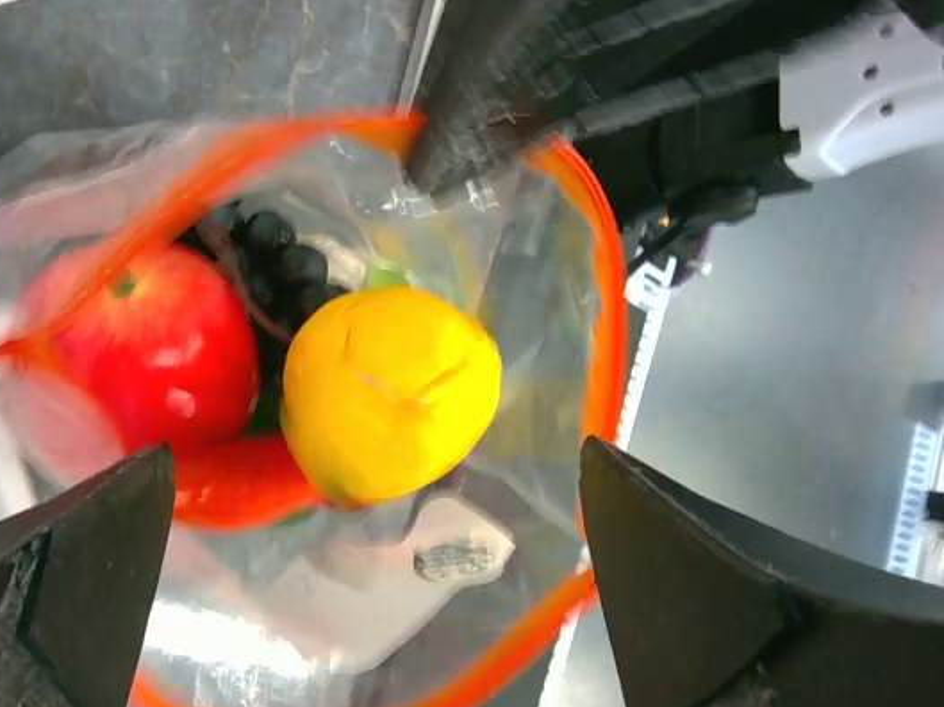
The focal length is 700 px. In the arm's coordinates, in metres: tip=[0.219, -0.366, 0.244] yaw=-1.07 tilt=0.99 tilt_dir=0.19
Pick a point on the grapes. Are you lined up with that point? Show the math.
Grapes: pixel (273, 265)
Where the gripper would land if lowered vertically: (296, 446)
Offset right in the picture ≈ 0.003 m
Offset up in the picture ≈ 0.058 m
Picture right, in the arm's axes = (cos(yaw), sin(yaw)) = (cos(-1.07), sin(-1.07)) = (0.480, -0.877)
Picture up, in the arm's axes = (-sin(yaw), cos(yaw)) = (0.877, 0.480)
Move = offset right · picture right + offset up · picture up = 0.003 · (0.480, -0.877) + 0.058 · (0.877, 0.480) = (0.052, 0.025) m
Goal = tip + move = (0.219, -0.366) + (0.052, 0.025) = (0.271, -0.341) m
Length of the move = √(0.052² + 0.025²) = 0.058 m
Lined up (within 0.02 m)? 0.058 ≥ 0.02, so no
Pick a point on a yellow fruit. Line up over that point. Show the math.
Yellow fruit: pixel (393, 391)
Where the gripper would land if lowered vertically: (296, 446)
Offset right in the picture ≈ 0.021 m
Offset up in the picture ≈ 0.015 m
Picture right, in the arm's axes = (cos(yaw), sin(yaw)) = (cos(-1.07), sin(-1.07)) = (0.480, -0.877)
Picture up, in the arm's axes = (-sin(yaw), cos(yaw)) = (0.877, 0.480)
Move = offset right · picture right + offset up · picture up = 0.021 · (0.480, -0.877) + 0.015 · (0.877, 0.480) = (0.023, -0.011) m
Goal = tip + move = (0.219, -0.366) + (0.023, -0.011) = (0.242, -0.377) m
Length of the move = √(0.023² + (-0.011)²) = 0.025 m
Lined up to begin with (within 0.02 m)? 0.025 ≥ 0.02, so no
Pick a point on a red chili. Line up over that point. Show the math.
Red chili: pixel (240, 482)
Where the gripper would land if lowered vertically: (296, 446)
Offset right in the picture ≈ -0.013 m
Offset up in the picture ≈ -0.011 m
Picture right, in the arm's axes = (cos(yaw), sin(yaw)) = (cos(-1.07), sin(-1.07)) = (0.480, -0.877)
Picture up, in the arm's axes = (-sin(yaw), cos(yaw)) = (0.877, 0.480)
Move = offset right · picture right + offset up · picture up = -0.013 · (0.480, -0.877) + (-0.011) · (0.877, 0.480) = (-0.016, 0.006) m
Goal = tip + move = (0.219, -0.366) + (-0.016, 0.006) = (0.203, -0.360) m
Length of the move = √((-0.016)² + 0.006²) = 0.017 m
Lined up to begin with (within 0.02 m)? 0.017 < 0.02, so yes
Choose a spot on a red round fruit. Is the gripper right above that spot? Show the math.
Red round fruit: pixel (149, 343)
Where the gripper would land if lowered vertically: (296, 446)
Offset right in the picture ≈ -0.039 m
Offset up in the picture ≈ 0.029 m
Picture right, in the arm's axes = (cos(yaw), sin(yaw)) = (cos(-1.07), sin(-1.07)) = (0.480, -0.877)
Picture up, in the arm's axes = (-sin(yaw), cos(yaw)) = (0.877, 0.480)
Move = offset right · picture right + offset up · picture up = -0.039 · (0.480, -0.877) + 0.029 · (0.877, 0.480) = (0.007, 0.048) m
Goal = tip + move = (0.219, -0.366) + (0.007, 0.048) = (0.226, -0.318) m
Length of the move = √(0.007² + 0.048²) = 0.049 m
Lined up (within 0.02 m)? 0.049 ≥ 0.02, so no
